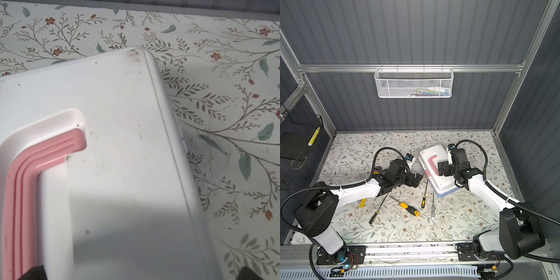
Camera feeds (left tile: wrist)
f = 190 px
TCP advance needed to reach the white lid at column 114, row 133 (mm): 58
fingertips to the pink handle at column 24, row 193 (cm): 8
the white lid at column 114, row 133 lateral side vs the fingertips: left
